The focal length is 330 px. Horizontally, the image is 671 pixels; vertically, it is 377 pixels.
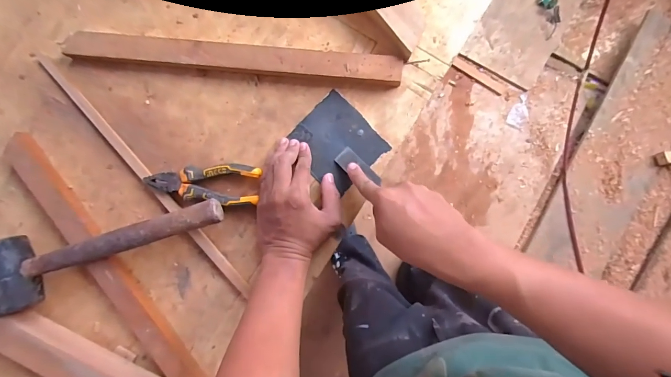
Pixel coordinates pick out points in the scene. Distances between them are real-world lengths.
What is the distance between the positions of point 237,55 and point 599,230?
1402 millimetres

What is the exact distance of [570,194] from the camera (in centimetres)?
123.6

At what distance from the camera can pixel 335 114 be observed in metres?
0.446

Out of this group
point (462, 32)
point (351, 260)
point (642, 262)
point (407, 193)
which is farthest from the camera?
point (642, 262)

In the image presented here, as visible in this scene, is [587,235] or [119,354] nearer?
[119,354]

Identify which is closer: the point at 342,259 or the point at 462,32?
the point at 462,32

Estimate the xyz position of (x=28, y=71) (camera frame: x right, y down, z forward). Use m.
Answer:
(-0.443, -0.168, 0.470)

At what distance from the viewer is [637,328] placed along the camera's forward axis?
246 millimetres

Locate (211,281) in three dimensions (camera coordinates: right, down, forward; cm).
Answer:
(-17.3, 12.8, 45.6)

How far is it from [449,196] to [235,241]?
1.004 meters

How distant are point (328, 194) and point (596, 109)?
129.8 centimetres

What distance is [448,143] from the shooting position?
1.274 metres

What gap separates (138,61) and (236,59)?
0.446 feet

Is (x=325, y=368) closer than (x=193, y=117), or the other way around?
(x=193, y=117)

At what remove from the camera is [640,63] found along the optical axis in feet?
3.896

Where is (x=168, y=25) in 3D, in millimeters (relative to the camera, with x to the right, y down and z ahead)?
(-233, -228, 456)

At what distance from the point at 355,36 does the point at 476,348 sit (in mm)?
464

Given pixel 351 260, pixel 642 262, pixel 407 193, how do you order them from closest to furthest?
pixel 407 193
pixel 351 260
pixel 642 262

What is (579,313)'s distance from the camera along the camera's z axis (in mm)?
264

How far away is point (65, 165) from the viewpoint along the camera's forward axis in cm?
46.8

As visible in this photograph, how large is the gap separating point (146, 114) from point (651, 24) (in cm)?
162.0

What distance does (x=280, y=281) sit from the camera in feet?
1.186

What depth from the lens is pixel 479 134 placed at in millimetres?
1269
